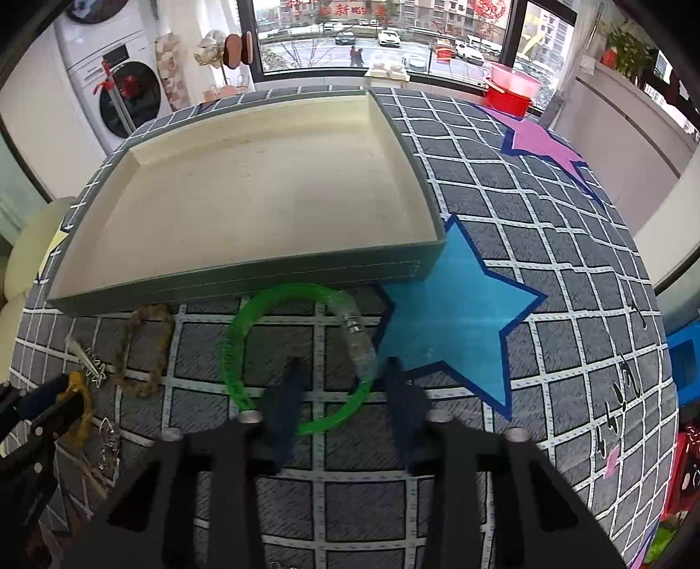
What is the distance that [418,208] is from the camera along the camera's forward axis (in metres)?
0.150

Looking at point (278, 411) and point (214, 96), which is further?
point (214, 96)

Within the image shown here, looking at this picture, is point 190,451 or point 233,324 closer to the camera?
point 190,451

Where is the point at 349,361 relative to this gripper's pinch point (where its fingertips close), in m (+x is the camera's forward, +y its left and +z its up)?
(0.000, -0.002, 0.006)

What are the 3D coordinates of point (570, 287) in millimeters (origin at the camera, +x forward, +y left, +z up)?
(145, -168, 8)

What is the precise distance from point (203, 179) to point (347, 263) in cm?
16.6

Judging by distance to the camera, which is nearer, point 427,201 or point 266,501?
point 266,501

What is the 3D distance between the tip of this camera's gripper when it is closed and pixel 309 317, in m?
0.034

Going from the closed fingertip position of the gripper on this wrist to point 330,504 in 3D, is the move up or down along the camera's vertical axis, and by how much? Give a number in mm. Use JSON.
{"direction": "down", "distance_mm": 58}

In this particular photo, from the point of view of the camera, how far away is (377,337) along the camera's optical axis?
0.442 ft

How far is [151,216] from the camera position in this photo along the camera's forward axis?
0.586 feet

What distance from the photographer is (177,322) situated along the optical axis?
139mm

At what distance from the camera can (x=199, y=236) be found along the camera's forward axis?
16.4 cm

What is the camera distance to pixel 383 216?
17.0cm

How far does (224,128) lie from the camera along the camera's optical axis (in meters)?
0.219

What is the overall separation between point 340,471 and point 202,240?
0.162 meters

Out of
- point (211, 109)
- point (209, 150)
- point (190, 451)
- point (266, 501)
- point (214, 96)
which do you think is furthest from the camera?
point (214, 96)

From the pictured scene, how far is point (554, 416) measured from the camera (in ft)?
0.355

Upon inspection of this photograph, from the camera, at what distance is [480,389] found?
12.0 centimetres

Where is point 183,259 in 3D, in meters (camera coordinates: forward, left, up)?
(0.156, 0.107, 0.026)

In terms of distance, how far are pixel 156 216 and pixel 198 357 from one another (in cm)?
13.6

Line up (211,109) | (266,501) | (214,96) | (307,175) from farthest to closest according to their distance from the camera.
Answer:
(214,96) > (211,109) > (307,175) > (266,501)

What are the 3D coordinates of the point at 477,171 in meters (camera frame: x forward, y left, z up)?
(0.200, -0.120, 0.114)

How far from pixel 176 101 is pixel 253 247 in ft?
6.227

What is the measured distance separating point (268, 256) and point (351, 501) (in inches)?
5.47

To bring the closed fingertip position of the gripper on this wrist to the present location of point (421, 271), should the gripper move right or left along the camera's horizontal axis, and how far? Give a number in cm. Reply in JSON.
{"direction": "right", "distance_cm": 4.1}

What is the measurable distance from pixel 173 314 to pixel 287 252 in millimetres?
81
